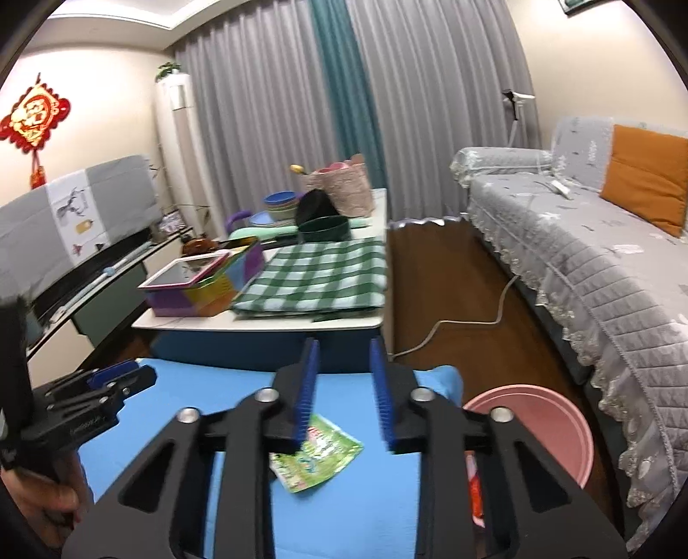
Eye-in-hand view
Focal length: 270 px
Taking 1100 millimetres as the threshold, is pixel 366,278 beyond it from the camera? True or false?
False.
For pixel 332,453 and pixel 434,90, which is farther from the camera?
Pixel 434,90.
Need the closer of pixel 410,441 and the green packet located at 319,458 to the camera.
Pixel 410,441.
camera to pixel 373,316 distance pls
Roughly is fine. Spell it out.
Three hundred seventy-seven millimetres.
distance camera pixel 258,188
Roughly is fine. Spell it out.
Two thousand one hundred nine millimetres.
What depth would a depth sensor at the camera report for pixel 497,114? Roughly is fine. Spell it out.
One thousand five hundred thirty-two millimetres.
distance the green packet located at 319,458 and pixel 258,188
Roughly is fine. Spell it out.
Two thousand two hundred fifteen millimetres.
